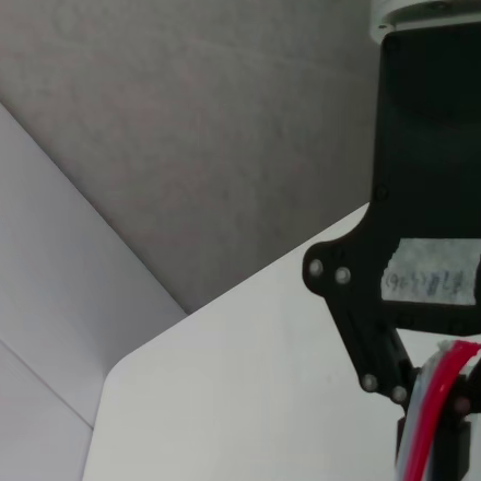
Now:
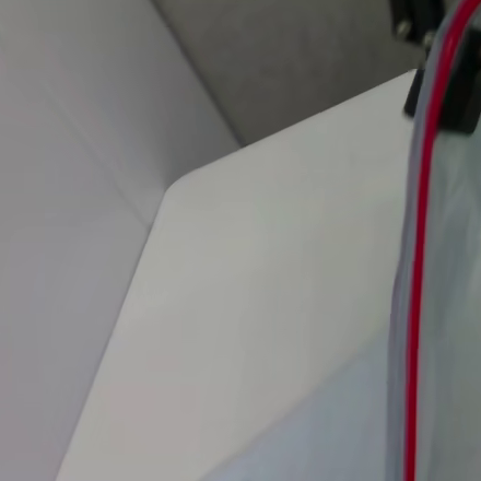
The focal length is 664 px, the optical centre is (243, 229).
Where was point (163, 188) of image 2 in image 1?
[102, 374]
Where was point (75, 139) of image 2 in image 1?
[2, 350]
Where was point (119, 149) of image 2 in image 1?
[51, 346]
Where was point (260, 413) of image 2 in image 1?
out of view
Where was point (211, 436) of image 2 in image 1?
out of view
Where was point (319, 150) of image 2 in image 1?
[258, 321]
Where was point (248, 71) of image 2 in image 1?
[176, 232]
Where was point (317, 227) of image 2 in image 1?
[268, 416]
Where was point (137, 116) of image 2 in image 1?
[67, 304]
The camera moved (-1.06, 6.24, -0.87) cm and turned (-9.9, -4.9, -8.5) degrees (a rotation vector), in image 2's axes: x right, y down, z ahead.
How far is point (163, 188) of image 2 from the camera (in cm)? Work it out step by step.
Match in image 1: (102, 374)
Lens distortion: small
Without the rotation = (102, 374) rotated by (9.9, 4.9, 8.5) degrees = (152, 239)
Shift in y = 239 - 188 = 51 px
Pixels from centre = 239 - 229 = 10 px
Depth = (focal length * move down - pixels from centre * move ahead) / shift = (664 * 6.24 - 10 * (-0.87)) / 51 = (4143.36 - (-8.7)) / 51 = 4152.06 / 51 = 81.4 cm
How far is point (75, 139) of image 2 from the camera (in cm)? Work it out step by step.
Match in image 1: (2, 350)
Lens distortion: small
Without the rotation = (2, 350) rotated by (9.9, 4.9, 8.5) degrees = (61, 201)
Shift in y = 201 - 139 = 62 px
Pixels from centre = 201 - 229 = -28 px
Depth = (focal length * move down - pixels from centre * move ahead) / shift = (664 * 6.24 - (-28) * (-0.87)) / 62 = (4143.36 - 24.36) / 62 = 4119 / 62 = 66.4 cm
